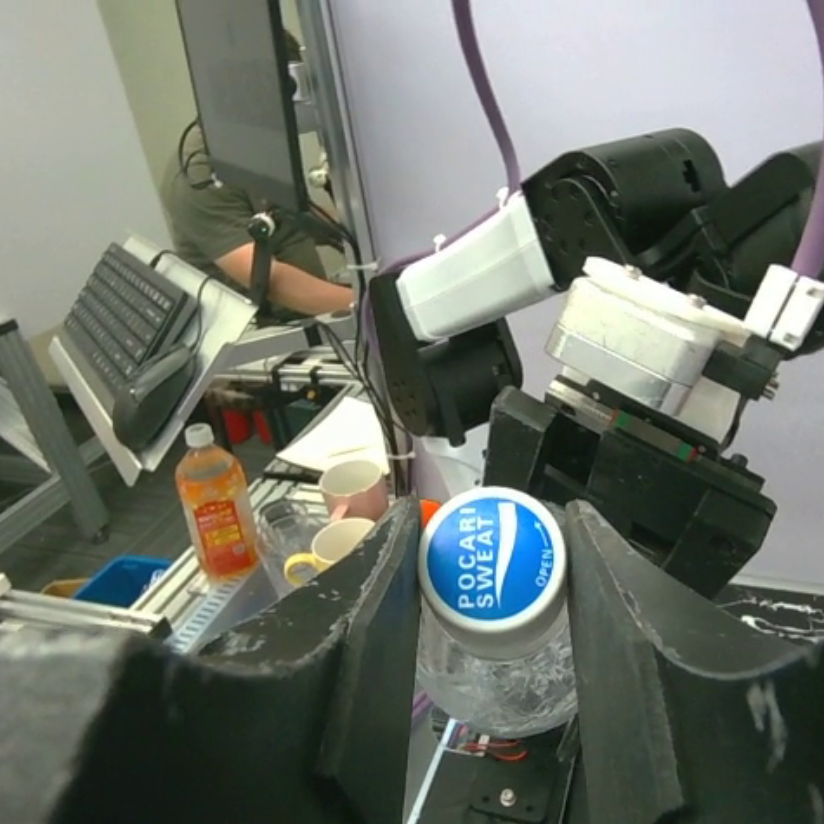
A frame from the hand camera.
Prompt: Left or right: which direction should I push the bottle at (x=212, y=486) to close its gap with the photo's centre line?
A. right
B. left
Response: A.

Prompt: Which side of the beige mug at (x=354, y=486), left or right from the camera's view, is farther from the white cap at (x=490, y=547) for a hand to reach in?
A. right
B. left
Response: B.

Prompt: Were the wrist camera rolled upside down about its lens axis, would the beige mug at (x=354, y=486) show up to the left or right of the white cap at (x=490, y=547)?
A. left
B. right
Response: B.

Prompt: After exchanging the two side halves of this picture, would the right half contain the bottle at (x=212, y=486)?
A. yes
B. no
Response: A.

Prompt: Stretching a string straight from the camera to each, which of the white cap at (x=490, y=547) or the beige mug at (x=354, y=486) needs more string?
A. the beige mug
B. the white cap
Response: A.

